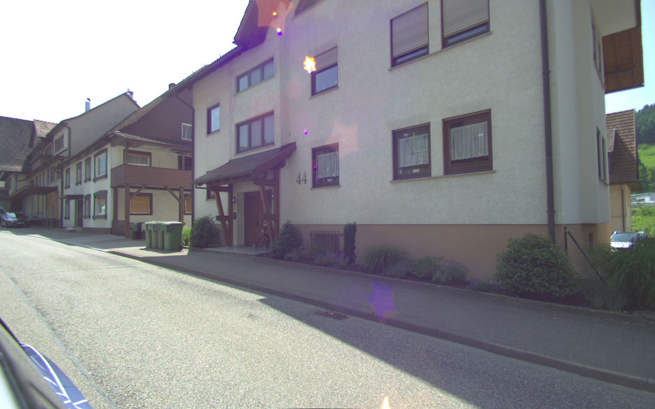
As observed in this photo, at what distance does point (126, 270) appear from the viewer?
32.2ft

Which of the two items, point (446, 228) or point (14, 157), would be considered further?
point (14, 157)

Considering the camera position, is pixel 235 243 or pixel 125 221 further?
pixel 125 221

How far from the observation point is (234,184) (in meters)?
11.3

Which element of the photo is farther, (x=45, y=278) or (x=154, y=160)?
(x=154, y=160)

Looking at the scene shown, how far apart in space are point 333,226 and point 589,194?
6.23 metres

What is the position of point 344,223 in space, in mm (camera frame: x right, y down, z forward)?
(622, 541, 9598)

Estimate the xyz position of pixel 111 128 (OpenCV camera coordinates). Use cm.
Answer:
(-2123, -734, 3424)

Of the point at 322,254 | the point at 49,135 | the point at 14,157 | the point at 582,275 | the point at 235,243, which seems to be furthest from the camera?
the point at 14,157

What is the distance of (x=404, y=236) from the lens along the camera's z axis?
8.31 meters

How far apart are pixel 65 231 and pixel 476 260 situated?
101 feet

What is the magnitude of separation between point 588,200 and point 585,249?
2.49m

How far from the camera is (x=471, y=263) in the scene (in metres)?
7.18

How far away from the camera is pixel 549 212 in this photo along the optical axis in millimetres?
6242

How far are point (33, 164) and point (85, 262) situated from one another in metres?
37.8

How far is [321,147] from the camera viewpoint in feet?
33.8

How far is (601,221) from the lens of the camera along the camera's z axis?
307 inches

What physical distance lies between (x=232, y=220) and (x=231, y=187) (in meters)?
1.21

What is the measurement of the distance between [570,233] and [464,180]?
2.11 meters

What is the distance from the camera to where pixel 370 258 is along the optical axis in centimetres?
870

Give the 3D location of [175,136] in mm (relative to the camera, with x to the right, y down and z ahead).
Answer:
(-10419, -4594, 24197)

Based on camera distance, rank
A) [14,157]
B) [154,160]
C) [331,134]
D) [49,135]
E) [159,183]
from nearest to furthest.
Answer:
1. [331,134]
2. [159,183]
3. [154,160]
4. [49,135]
5. [14,157]

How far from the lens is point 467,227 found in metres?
7.30
